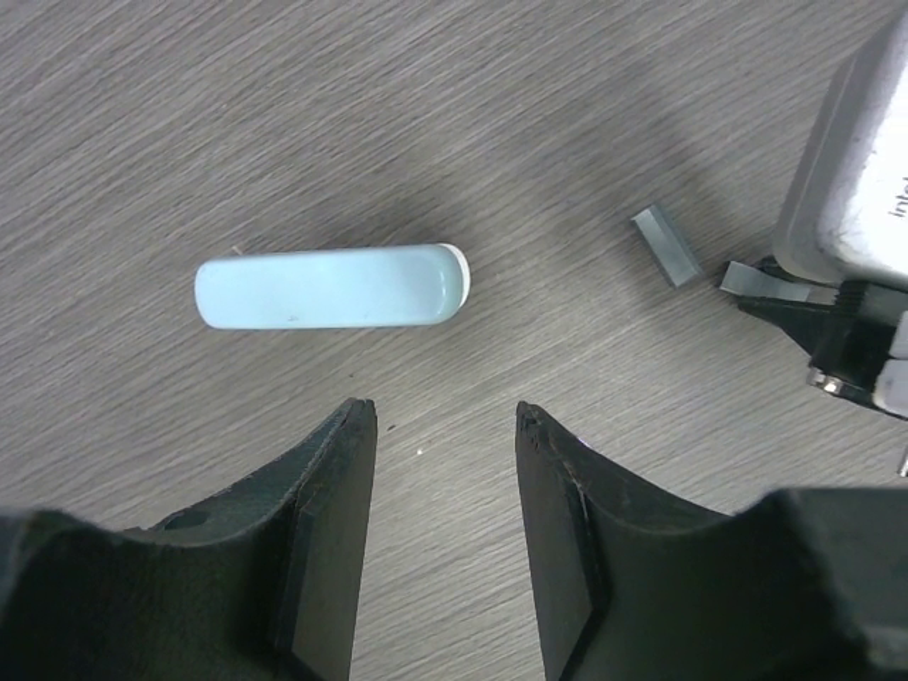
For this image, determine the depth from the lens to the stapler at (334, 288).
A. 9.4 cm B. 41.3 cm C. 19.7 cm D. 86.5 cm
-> C. 19.7 cm
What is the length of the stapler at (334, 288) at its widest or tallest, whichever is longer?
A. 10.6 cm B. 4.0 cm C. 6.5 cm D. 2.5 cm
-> A. 10.6 cm
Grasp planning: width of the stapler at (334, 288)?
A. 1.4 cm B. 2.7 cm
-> B. 2.7 cm
